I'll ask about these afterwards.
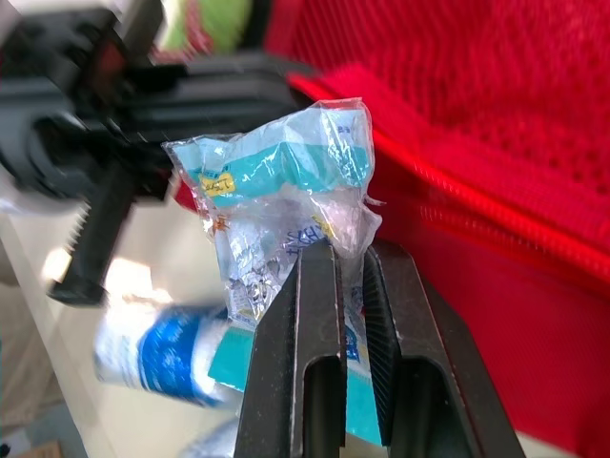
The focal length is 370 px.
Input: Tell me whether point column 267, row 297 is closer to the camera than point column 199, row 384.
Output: Yes.
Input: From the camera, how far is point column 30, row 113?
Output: Approx. 9.6cm.
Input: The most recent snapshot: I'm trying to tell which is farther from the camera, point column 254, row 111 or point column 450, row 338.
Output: Point column 254, row 111.
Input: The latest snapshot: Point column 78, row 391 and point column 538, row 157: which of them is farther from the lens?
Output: Point column 78, row 391.
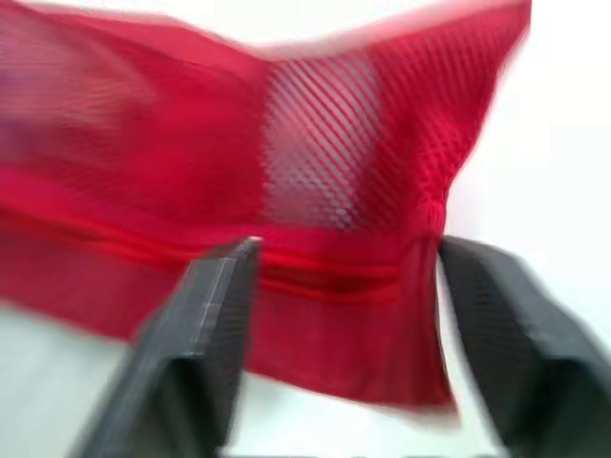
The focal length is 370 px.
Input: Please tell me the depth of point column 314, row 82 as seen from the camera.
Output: Approx. 15.5cm.
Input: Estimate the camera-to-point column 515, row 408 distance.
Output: Approx. 6.6cm.
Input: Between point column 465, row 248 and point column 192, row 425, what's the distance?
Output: Approx. 6.9cm.
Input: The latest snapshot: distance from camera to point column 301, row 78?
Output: Approx. 16.0cm.
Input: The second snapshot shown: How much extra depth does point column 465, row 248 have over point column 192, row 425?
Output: Approx. 2.6cm.
